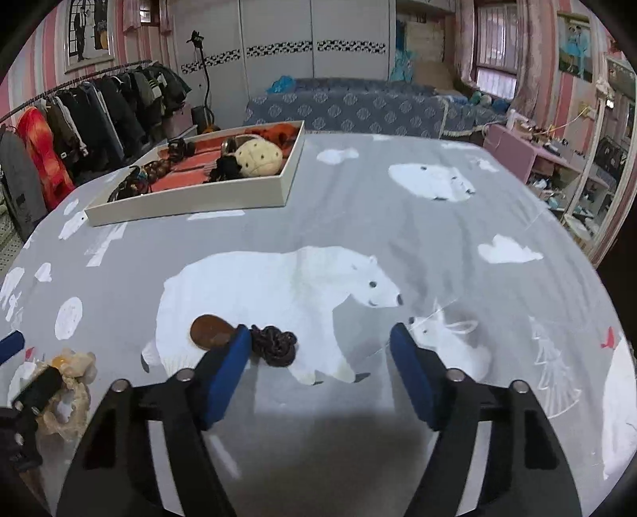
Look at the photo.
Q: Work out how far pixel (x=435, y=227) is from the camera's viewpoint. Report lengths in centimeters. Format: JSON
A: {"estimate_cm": 20.3}
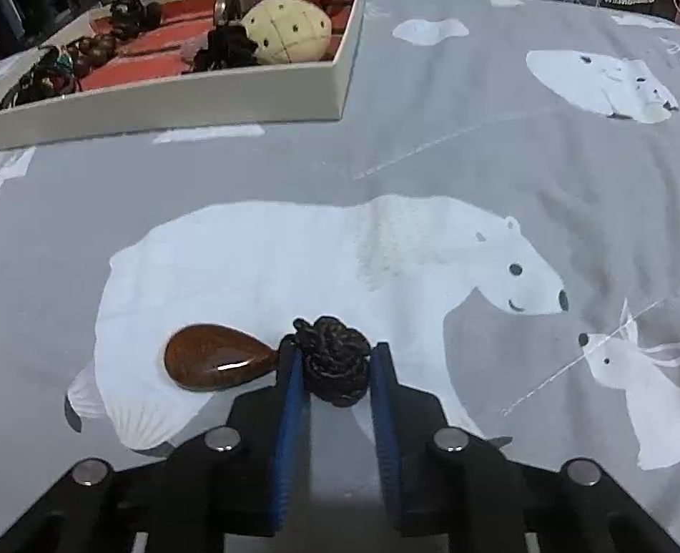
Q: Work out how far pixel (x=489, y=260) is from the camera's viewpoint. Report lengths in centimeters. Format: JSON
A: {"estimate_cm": 15.5}
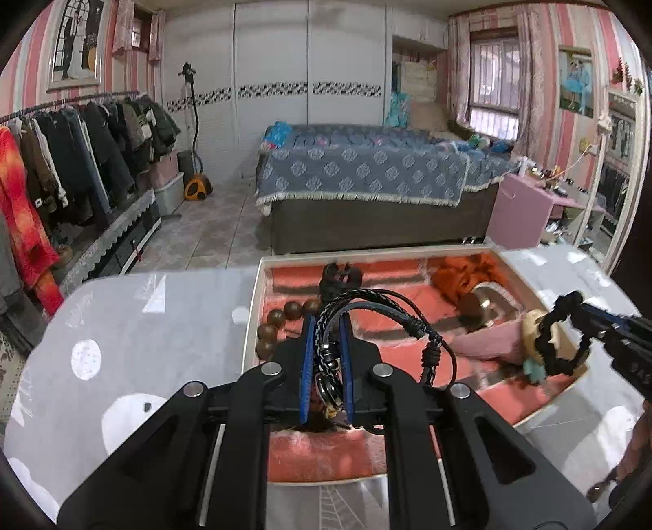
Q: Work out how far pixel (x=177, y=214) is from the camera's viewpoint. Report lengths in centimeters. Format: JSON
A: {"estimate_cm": 230.8}
